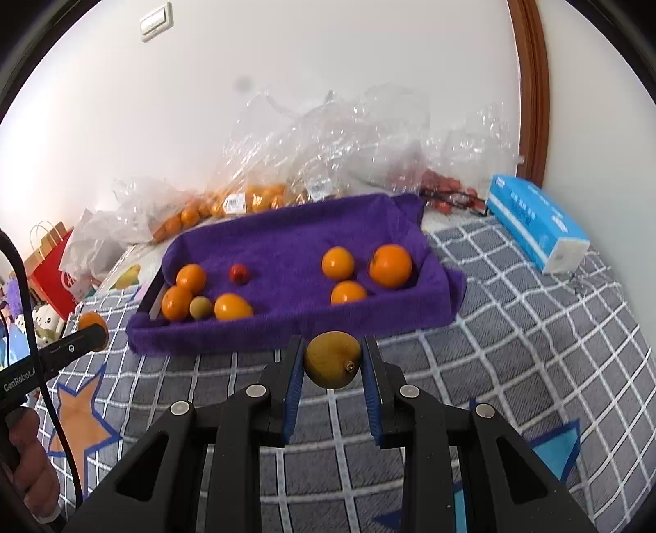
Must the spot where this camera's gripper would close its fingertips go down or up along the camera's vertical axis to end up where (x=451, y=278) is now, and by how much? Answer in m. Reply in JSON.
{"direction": "up", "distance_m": 0.037}

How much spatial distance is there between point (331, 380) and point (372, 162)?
0.34 metres

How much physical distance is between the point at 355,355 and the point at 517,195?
30.9cm

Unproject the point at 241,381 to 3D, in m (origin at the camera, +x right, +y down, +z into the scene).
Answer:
(-0.080, 0.089, 0.197)

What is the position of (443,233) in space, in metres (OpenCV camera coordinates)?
(0.148, -0.062, 0.311)

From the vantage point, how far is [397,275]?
22.9 cm

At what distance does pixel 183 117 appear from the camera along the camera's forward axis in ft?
1.27

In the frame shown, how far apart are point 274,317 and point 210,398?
0.10 m

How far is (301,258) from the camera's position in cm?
30.8

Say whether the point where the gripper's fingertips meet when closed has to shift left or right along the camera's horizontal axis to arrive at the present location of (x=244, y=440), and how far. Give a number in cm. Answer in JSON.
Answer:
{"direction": "left", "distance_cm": 2.4}

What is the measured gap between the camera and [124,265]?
1.276 ft

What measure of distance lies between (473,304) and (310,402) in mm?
172

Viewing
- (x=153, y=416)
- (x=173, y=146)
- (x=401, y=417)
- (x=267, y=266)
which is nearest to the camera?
(x=401, y=417)

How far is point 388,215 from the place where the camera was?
0.32 metres

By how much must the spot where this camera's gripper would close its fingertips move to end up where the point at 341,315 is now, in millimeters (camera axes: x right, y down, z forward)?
(6, -8, 72)

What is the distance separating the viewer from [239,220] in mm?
354

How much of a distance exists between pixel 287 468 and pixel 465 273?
0.25 meters

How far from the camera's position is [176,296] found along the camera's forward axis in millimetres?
240

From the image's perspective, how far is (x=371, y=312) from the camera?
0.661 feet

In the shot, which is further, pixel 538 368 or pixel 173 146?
pixel 173 146

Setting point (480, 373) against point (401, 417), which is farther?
point (480, 373)

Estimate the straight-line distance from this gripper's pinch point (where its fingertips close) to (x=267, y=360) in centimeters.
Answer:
10.9

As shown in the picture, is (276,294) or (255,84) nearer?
(276,294)

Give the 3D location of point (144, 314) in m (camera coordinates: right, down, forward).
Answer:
(-0.215, 0.040, 0.229)

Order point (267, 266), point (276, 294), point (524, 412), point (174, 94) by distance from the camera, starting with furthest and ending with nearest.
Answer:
point (174, 94) > point (267, 266) > point (276, 294) > point (524, 412)

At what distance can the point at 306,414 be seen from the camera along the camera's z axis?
16.9 centimetres

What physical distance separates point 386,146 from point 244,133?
25.0 cm
